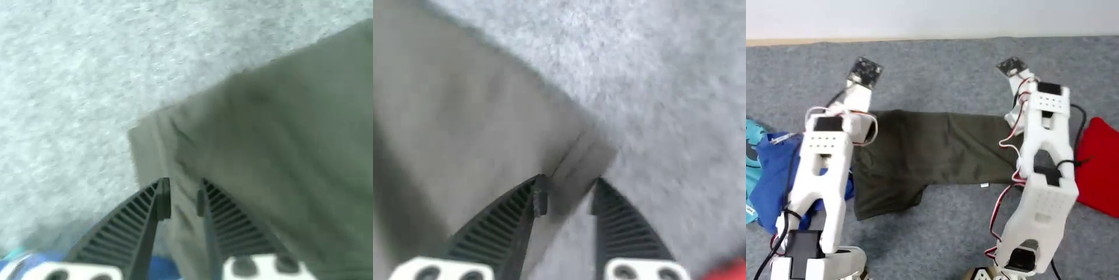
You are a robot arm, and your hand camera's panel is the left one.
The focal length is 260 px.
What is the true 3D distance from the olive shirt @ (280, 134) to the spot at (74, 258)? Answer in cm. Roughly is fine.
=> As the crow flies, the olive shirt @ (280, 134) to the spot at (74, 258) is 16 centimeters.
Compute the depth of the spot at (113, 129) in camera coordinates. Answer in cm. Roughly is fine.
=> Looking through the camera, the spot at (113, 129) is about 23 centimeters away.
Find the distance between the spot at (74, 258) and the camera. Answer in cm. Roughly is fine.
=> Seen from the camera, the spot at (74, 258) lies at a depth of 8 centimeters.
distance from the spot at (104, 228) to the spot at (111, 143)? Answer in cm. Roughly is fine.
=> The direct distance between the spot at (104, 228) and the spot at (111, 143) works out to 14 centimeters.
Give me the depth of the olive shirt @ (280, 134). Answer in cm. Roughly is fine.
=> The picture puts the olive shirt @ (280, 134) at a depth of 19 centimeters.
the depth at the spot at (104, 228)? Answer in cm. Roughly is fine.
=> Relative to the camera, the spot at (104, 228) sits at a depth of 9 centimeters.
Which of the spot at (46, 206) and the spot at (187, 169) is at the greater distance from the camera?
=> Of the two, the spot at (46, 206) and the spot at (187, 169), the farther is the spot at (46, 206).
